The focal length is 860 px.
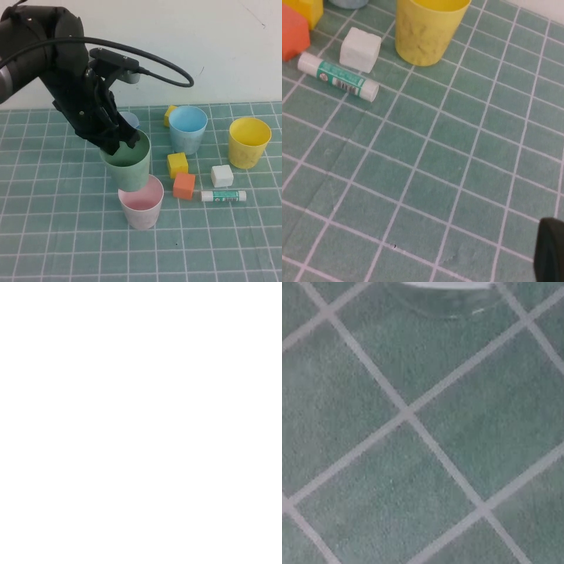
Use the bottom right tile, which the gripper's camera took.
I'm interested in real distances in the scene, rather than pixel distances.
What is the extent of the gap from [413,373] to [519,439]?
4.1cm

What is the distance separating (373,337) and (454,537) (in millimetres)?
70

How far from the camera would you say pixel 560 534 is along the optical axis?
27.9 centimetres

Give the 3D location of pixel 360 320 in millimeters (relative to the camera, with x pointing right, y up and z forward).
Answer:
(-20, 33, 279)

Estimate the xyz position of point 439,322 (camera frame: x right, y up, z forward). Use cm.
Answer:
(0.5, 3.2, 27.8)

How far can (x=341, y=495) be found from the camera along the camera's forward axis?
280mm

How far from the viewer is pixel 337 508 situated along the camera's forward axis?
0.28 m

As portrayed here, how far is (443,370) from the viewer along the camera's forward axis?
0.913ft

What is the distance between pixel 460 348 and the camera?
27.8cm

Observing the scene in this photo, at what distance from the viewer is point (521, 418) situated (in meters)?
0.28

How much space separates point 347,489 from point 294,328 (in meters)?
0.05

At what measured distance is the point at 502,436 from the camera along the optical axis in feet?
0.91

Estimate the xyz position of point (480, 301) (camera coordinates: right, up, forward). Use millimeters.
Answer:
(18, 39, 278)

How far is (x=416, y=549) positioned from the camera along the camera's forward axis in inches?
11.02

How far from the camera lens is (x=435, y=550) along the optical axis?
280 mm

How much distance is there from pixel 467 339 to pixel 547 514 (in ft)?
0.21

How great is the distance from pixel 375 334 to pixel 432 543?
0.07 meters

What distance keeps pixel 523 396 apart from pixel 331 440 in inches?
2.50
